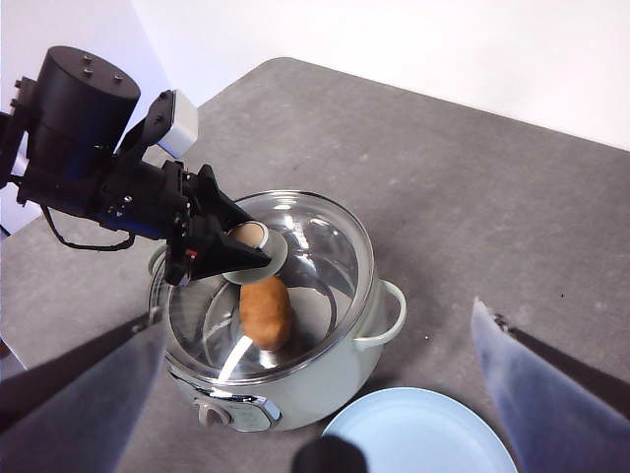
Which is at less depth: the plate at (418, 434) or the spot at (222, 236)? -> the spot at (222, 236)
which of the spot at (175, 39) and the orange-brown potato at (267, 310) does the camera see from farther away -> the spot at (175, 39)
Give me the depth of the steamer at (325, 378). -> around 41.9 centimeters
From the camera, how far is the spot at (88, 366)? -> around 9.1 centimeters
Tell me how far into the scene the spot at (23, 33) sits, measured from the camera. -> around 119.9 centimeters
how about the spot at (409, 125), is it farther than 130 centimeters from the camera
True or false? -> false
